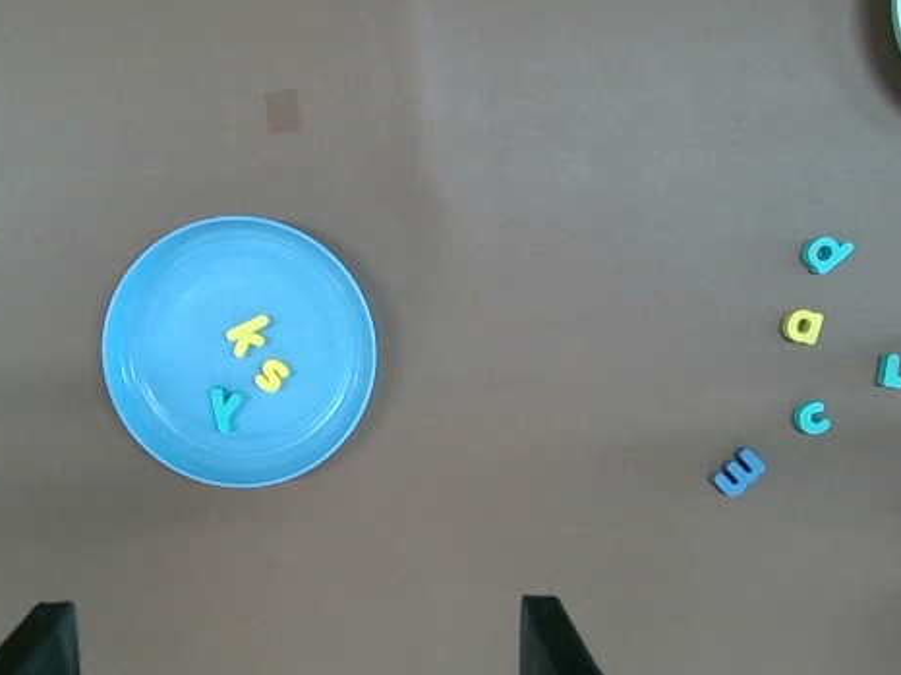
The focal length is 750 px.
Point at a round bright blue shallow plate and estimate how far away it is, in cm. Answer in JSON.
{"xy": [217, 273], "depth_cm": 55.2}
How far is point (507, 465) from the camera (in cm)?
57.7
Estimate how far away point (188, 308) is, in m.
0.555
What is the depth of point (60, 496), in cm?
57.9
